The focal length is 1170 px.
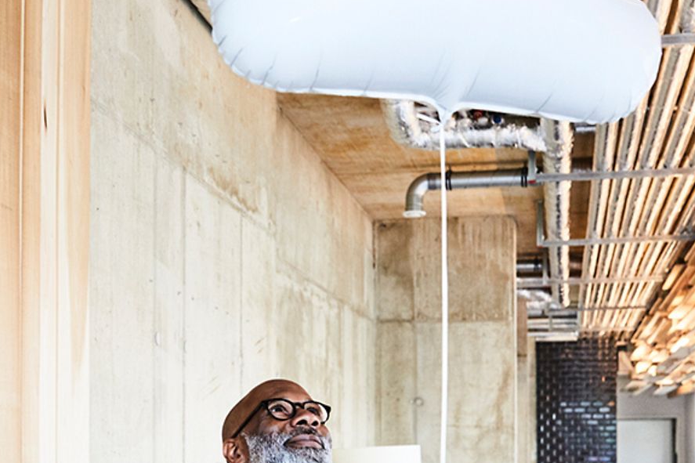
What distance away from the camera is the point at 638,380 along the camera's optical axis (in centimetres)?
1784

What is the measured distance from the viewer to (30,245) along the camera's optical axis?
93.5 inches

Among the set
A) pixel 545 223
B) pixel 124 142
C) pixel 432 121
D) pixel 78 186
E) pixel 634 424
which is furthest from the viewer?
pixel 634 424

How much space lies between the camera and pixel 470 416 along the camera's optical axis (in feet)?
31.3

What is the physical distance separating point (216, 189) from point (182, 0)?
32.5 inches

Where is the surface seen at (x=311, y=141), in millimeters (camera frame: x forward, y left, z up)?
(7340, 224, 562)

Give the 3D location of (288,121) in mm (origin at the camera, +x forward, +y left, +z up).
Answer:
(6807, 339, 638)

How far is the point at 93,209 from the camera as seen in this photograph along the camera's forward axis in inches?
145

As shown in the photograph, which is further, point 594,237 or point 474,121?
point 594,237

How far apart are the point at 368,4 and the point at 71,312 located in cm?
111

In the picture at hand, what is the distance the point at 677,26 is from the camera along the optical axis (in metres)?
4.27

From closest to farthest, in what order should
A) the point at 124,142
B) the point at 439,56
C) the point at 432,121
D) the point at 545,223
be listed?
the point at 439,56
the point at 124,142
the point at 432,121
the point at 545,223

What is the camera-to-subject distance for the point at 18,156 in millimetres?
2356

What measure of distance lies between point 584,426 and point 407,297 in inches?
390

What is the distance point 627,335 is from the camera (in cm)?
1893

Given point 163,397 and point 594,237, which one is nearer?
point 163,397

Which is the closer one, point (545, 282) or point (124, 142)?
point (124, 142)

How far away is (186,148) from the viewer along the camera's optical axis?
4604mm

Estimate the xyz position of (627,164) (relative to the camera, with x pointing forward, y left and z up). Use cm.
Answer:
(639, -154, 37)

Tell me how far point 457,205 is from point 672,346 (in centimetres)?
346

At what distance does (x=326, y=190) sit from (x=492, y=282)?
7.69 feet

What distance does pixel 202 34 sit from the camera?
15.9 feet

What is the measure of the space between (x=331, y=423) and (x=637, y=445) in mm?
15150
